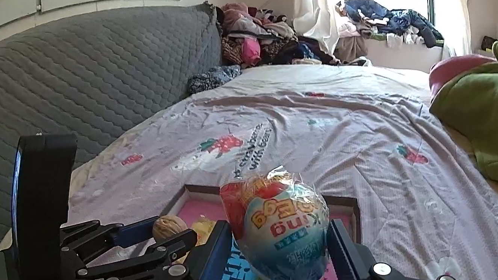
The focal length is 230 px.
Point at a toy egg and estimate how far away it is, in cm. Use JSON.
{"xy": [283, 239], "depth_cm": 10.1}
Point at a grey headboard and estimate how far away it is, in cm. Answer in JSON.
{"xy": [93, 74], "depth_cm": 61.8}
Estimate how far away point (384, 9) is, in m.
2.143
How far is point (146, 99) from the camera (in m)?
0.904
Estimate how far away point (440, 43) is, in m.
1.914
